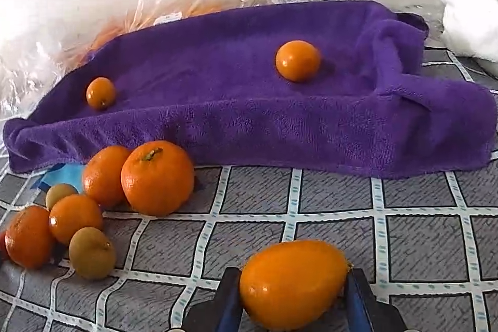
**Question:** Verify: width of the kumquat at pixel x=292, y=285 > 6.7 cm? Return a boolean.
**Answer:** false

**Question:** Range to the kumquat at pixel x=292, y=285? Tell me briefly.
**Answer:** The camera is 10.3 cm from the kumquat at pixel x=292, y=285.

